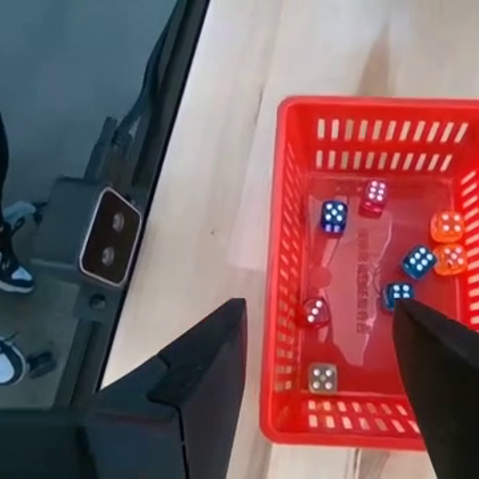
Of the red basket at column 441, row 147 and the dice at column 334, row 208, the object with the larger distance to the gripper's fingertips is the red basket.
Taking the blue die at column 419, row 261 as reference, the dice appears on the left side in the photo.
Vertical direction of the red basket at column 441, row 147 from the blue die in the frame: up
